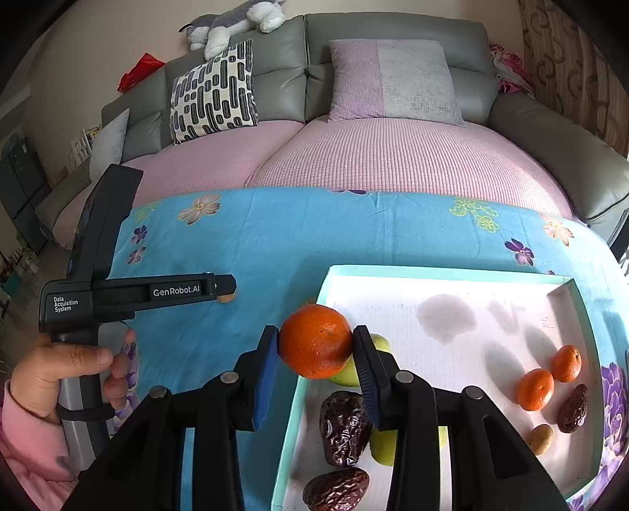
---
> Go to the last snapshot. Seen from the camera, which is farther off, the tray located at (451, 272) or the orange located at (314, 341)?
the tray
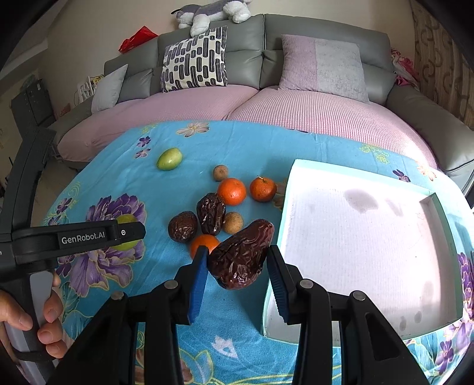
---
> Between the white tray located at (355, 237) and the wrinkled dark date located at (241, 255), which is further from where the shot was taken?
the white tray
